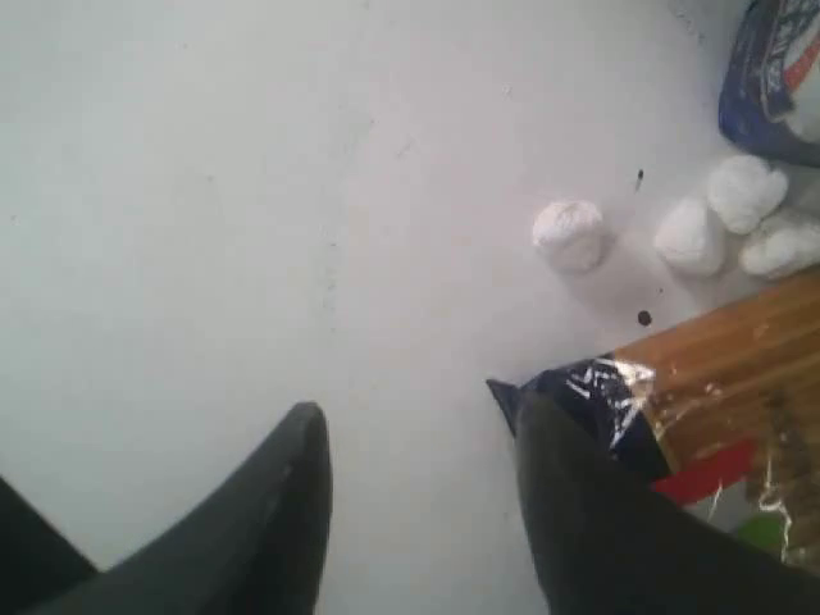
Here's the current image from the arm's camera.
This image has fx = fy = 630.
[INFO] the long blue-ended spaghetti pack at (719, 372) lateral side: right
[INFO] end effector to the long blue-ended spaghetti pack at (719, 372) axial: 5 cm
